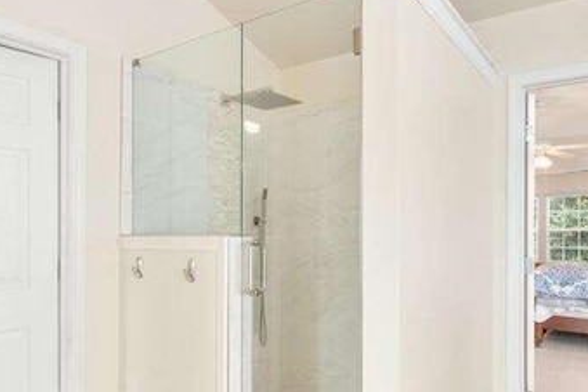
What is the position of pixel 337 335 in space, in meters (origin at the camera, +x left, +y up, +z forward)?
(-0.22, -0.68, 2.13)

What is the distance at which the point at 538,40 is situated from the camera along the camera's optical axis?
7.64 feet

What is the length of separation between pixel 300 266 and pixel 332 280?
21cm

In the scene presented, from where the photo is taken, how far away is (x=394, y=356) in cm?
135

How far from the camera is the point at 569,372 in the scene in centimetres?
371

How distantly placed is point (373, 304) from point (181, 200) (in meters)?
1.34

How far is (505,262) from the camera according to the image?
91.5 inches

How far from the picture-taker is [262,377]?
84.8 inches

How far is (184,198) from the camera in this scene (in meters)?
2.42

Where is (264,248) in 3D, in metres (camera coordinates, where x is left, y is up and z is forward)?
(0.13, -0.26, 2.14)

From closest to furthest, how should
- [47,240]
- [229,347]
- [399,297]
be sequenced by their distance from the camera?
1. [399,297]
2. [229,347]
3. [47,240]

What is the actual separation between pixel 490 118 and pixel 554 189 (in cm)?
642

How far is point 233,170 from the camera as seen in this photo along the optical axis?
229cm

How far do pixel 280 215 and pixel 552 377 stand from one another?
3.01m

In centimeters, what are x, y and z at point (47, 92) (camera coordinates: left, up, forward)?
(109, 45, 223)

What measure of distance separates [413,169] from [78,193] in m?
1.55

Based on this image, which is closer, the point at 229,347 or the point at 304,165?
the point at 229,347

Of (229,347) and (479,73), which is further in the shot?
(479,73)

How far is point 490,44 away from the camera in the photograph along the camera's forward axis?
246cm

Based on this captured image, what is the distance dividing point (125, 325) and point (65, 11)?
148cm

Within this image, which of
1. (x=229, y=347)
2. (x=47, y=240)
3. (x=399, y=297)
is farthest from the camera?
(x=47, y=240)

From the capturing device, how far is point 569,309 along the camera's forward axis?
14.4ft
